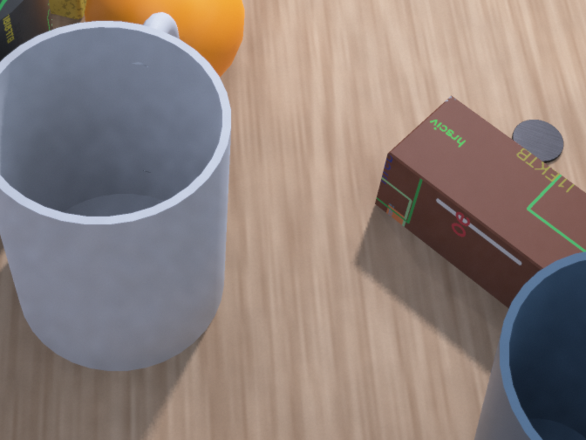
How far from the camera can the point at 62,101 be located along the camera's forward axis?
0.420 m

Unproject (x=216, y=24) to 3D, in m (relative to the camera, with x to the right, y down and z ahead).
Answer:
(-0.033, -0.085, 0.477)

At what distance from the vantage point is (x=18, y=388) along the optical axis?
17.21 inches

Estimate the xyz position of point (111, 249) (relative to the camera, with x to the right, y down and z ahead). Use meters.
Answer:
(-0.060, 0.010, 0.363)

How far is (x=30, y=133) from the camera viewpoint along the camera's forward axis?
41.9 centimetres

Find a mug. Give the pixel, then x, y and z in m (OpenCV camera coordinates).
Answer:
[109,157], at (-0.077, -0.026, 0.460)

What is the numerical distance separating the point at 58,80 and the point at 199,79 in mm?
55

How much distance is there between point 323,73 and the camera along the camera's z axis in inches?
21.05

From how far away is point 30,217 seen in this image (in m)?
0.356

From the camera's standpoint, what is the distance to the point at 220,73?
19.64 inches

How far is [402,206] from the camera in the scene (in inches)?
18.91

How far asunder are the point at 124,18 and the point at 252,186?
92mm

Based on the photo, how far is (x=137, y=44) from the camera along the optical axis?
401mm

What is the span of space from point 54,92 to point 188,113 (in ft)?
0.165

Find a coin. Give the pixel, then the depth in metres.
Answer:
[539,139], 0.521 metres

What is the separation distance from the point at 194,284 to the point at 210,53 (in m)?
0.119
